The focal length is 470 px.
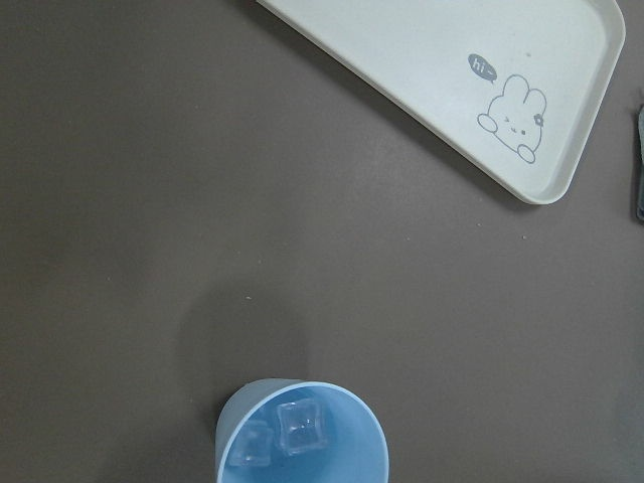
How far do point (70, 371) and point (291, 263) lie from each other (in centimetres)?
13.4

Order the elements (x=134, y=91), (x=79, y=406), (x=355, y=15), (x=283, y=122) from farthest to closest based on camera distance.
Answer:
(x=355, y=15) > (x=283, y=122) > (x=134, y=91) > (x=79, y=406)

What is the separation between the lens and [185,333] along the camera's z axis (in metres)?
0.266

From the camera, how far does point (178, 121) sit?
0.918ft

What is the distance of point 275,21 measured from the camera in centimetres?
30.9

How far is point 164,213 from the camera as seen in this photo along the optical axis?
0.271 meters

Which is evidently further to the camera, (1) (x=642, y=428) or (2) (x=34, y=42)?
(1) (x=642, y=428)

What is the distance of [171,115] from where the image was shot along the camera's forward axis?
279 millimetres

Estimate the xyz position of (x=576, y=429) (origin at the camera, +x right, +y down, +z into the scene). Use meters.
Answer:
(0.191, 0.139, 0.351)

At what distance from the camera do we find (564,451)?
34.4 centimetres

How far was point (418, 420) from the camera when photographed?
308mm

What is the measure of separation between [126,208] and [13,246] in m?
0.058

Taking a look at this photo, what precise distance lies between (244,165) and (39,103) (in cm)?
11.5

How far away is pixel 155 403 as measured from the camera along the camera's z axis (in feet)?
0.842

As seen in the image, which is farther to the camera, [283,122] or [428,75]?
[428,75]

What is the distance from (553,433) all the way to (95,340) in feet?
1.045

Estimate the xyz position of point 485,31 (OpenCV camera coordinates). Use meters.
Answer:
(0.128, -0.167, 0.368)

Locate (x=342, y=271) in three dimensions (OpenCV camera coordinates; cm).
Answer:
(1.3, 1.7, 30.3)

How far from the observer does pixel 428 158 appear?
1.104ft

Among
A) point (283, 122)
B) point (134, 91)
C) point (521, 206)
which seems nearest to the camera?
point (134, 91)

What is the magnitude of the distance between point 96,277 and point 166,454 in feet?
0.341

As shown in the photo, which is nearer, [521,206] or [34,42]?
[34,42]

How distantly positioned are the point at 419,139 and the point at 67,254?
237 millimetres
